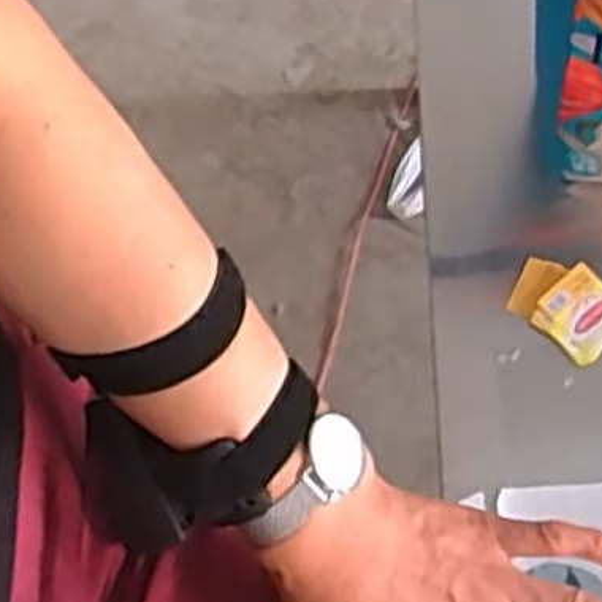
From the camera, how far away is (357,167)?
127.1 cm

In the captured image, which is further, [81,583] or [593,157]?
[593,157]

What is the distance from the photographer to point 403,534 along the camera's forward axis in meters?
0.464

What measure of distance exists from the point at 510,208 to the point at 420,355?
1.500 ft

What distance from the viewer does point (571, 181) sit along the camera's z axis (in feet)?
2.202

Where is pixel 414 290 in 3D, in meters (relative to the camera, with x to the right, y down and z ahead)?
(0.130, -0.012, 1.200)

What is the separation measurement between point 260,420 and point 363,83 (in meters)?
0.975

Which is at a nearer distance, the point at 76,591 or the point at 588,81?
the point at 76,591

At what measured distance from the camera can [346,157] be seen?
4.191 ft

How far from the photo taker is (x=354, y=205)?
4.134 ft

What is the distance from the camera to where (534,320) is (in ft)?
2.080

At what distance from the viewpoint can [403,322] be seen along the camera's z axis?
118.7cm

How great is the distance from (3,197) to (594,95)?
367mm

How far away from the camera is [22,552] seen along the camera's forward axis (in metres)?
0.416

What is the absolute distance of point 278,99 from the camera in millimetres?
1323

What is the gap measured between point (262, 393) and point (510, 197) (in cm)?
35.7

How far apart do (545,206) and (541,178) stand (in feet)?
0.071

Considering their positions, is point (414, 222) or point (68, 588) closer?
point (68, 588)

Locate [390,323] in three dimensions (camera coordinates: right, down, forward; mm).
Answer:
(102, 25, 1191)

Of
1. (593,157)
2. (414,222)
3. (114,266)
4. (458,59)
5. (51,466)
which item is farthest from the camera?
(414,222)

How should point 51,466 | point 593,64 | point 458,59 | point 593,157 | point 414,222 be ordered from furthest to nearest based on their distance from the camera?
point 414,222 > point 458,59 > point 593,157 > point 593,64 > point 51,466

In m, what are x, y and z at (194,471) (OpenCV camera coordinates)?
(-0.040, 0.064, 0.422)

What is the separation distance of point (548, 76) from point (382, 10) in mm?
805
